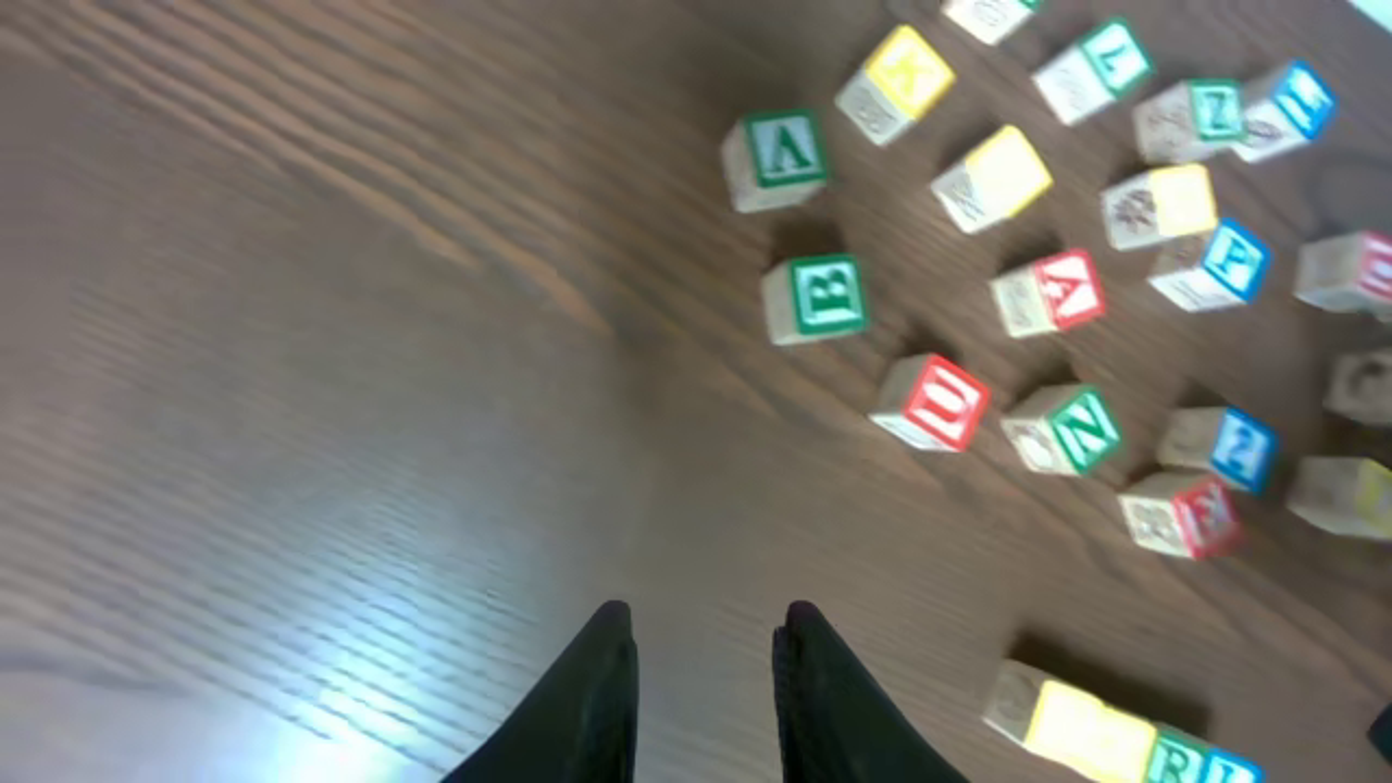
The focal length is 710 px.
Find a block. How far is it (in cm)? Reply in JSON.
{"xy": [905, 77], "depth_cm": 28.8}
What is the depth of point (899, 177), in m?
0.320
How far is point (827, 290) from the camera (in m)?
0.276
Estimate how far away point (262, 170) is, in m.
0.260
